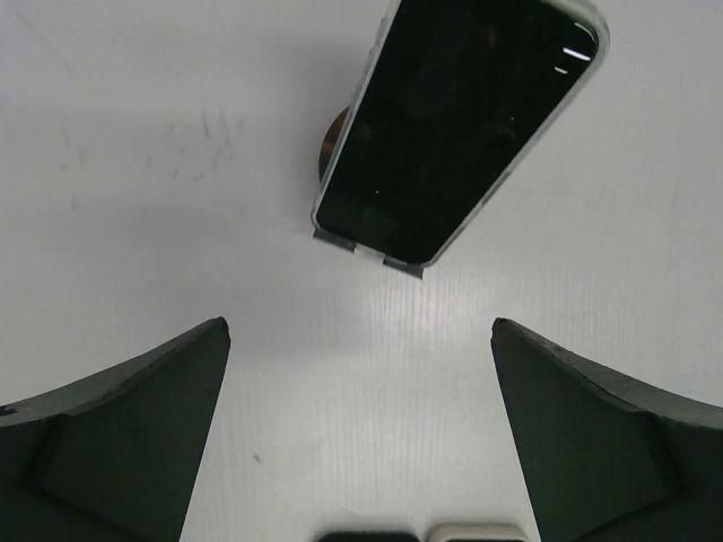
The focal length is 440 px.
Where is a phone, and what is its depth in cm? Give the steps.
Position in the image: (468, 79)
Opposite edges: (360, 84), (528, 149)
Size in the image = √((528 - 360)² + (149 - 84)²) = 180 px
Physical size ≈ 7.3 cm
Distance = focal length × physical size / size in the image = 440 × 7.3 / 180 = 17.8 cm
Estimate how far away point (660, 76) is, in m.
0.31
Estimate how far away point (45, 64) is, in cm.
24.6
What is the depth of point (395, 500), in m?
0.30
